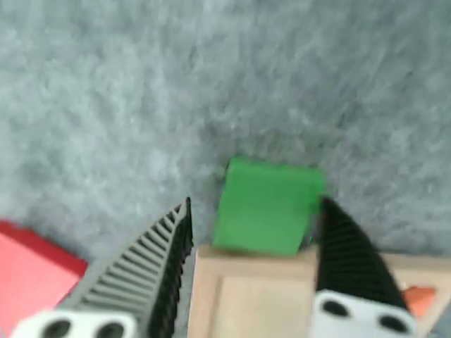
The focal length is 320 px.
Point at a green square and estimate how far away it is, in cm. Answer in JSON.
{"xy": [270, 201], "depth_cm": 12.2}
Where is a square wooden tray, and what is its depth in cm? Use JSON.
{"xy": [248, 296], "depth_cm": 15.5}
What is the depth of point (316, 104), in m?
0.114
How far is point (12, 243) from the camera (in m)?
0.124
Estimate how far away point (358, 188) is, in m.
0.131
